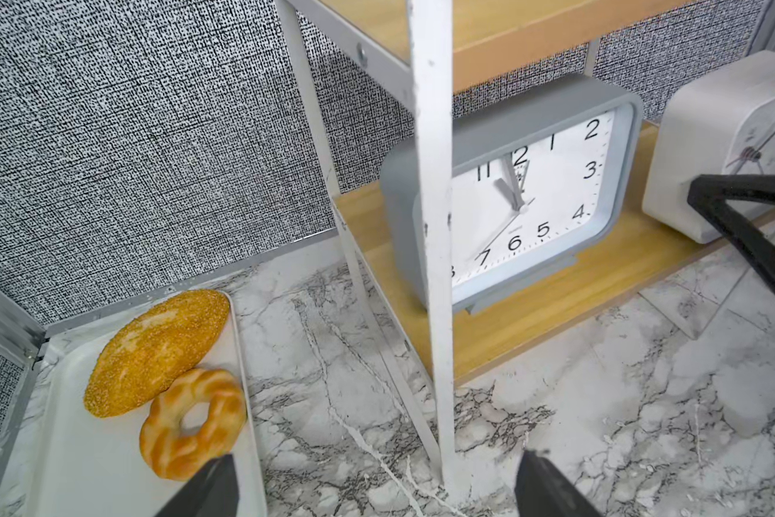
Should the end effector go left or right so it's aligned with the small white square clock at column 745, row 120?
[A] right
[B] left
-> [A] right
how far ahead of the gripper tips is the small white square clock at column 745, row 120 along its axis
[A] 30.4 cm
[B] 14.1 cm
-> [B] 14.1 cm
For the gripper to line up with the small white square clock at column 745, row 120, what vertical move in the end effector's frame is needed?
[A] down: 5.5 cm
[B] up: 5.5 cm
-> [B] up: 5.5 cm
